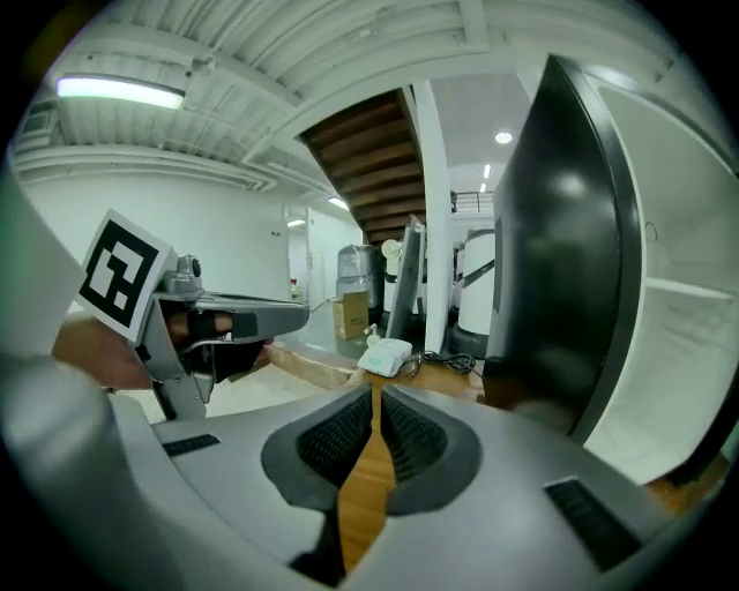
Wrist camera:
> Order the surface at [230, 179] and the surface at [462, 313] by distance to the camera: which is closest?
surface at [462, 313]
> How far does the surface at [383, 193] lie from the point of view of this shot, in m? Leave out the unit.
2.42
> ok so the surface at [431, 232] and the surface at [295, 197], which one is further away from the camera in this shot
surface at [295, 197]
